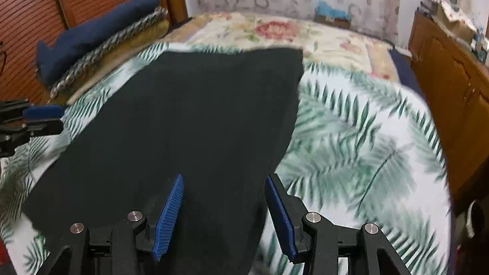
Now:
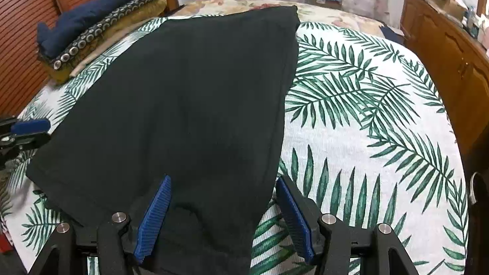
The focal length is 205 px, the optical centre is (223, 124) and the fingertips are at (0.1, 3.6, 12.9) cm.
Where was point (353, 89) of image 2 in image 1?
[350, 157]
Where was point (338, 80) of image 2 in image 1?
[336, 145]
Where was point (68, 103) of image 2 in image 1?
[64, 137]
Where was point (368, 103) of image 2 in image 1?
[363, 177]
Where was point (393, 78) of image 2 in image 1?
[396, 138]
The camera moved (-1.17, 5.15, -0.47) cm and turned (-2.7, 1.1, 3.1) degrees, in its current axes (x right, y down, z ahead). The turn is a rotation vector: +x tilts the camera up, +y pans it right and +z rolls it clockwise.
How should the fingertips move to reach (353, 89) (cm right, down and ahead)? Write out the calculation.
Same point in image 1: (350, 157)
Lens distortion: too large to triangulate
Depth by eye ≈ 16.7 cm
Right of the camera ≈ 12.6 cm
Down from the camera ≈ -3.4 cm
From the fingertips = (right, down, depth) − fingertips = (12.6, -3.4, 16.7) − (0.1, 3.6, 12.9) = (12.5, -7.0, 3.8) cm
Would closing now pinch that exact spot? no
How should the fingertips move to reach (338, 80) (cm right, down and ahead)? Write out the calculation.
Same point in image 1: (336, 145)
Lens distortion: too large to triangulate
Depth by eye ≈ 17.8 cm
Right of the camera ≈ 11.5 cm
Down from the camera ≈ -4.4 cm
From the fingertips = (right, down, depth) − fingertips = (11.5, -4.4, 17.8) − (0.1, 3.6, 12.9) = (11.4, -8.0, 4.9) cm
Would closing now pinch that exact spot? no
